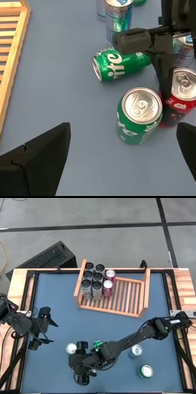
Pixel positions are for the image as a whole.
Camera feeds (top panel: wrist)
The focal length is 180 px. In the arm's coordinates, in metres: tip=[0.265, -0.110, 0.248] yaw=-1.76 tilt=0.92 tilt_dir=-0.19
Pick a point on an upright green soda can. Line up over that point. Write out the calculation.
Upright green soda can: at (139, 117)
Where the gripper would land: (113, 184)
Offset right in the picture ≈ 0.033 m
Offset up in the picture ≈ 0.066 m
Picture right, in the arm's axes = (cos(yaw), sin(yaw)) = (cos(-1.76), sin(-1.76)) = (-0.188, -0.982)
Picture up, in the arm's axes = (-sin(yaw), cos(yaw)) = (0.982, -0.188)
Move = offset right × picture right + offset up × picture up = 0.033 × (-0.188, -0.982) + 0.066 × (0.982, -0.188) = (0.059, -0.045) m
Goal = tip + move = (0.265, -0.110) + (0.059, -0.045) = (0.324, -0.155) m
Length of the move = √(0.059² + (-0.045)²) = 0.074 m
Lined up already (within 0.02 m)? 0.074 ≥ 0.02, so no
